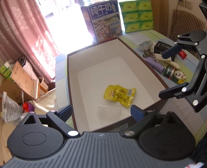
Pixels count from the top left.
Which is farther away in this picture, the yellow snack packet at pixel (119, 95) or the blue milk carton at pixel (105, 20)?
blue milk carton
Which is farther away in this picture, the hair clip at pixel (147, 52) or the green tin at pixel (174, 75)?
hair clip
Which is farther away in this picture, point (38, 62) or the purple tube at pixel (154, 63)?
point (38, 62)
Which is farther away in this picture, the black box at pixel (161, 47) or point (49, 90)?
point (49, 90)
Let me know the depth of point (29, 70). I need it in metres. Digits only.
1.10
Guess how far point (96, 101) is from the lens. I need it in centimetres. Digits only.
35
